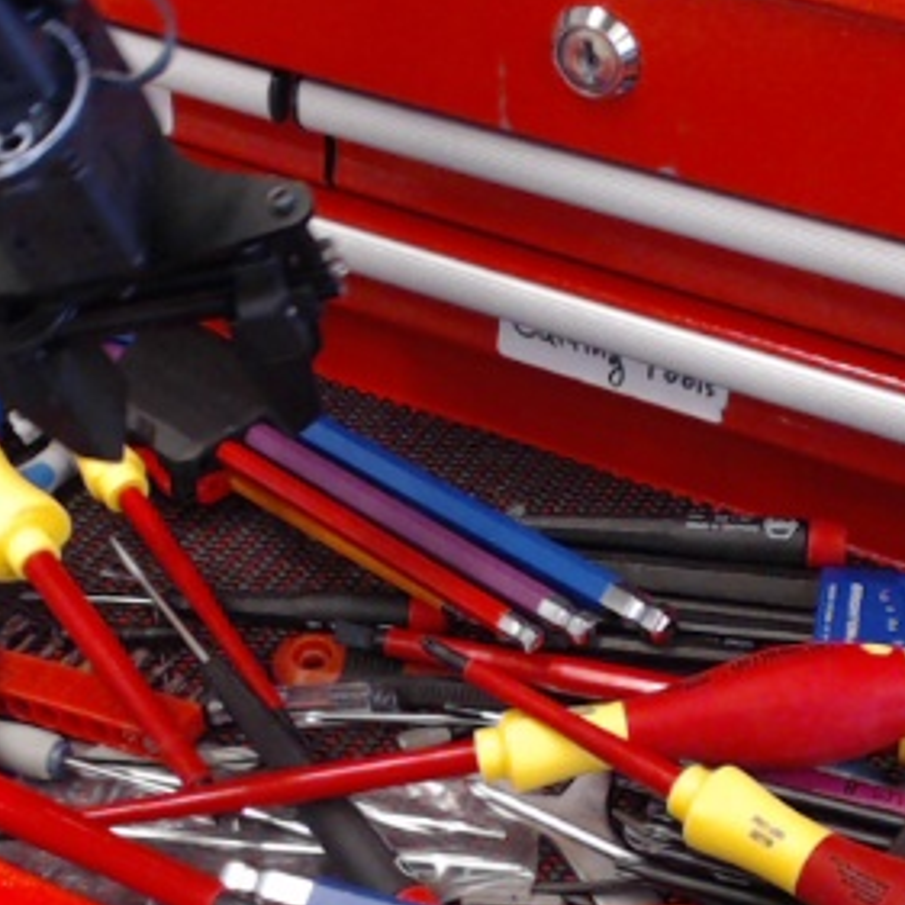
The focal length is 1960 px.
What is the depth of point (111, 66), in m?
0.43
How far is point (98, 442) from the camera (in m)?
0.49
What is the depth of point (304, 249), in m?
0.44
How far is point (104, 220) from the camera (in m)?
0.42
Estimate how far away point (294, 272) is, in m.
0.45
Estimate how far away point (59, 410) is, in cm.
47.5
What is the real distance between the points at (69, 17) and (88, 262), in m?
0.06
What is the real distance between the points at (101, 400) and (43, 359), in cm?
3.5
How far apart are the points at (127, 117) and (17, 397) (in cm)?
7.5
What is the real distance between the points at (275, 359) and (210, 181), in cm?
4.2
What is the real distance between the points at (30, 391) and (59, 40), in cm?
9.1
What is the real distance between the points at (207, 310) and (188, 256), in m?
0.03
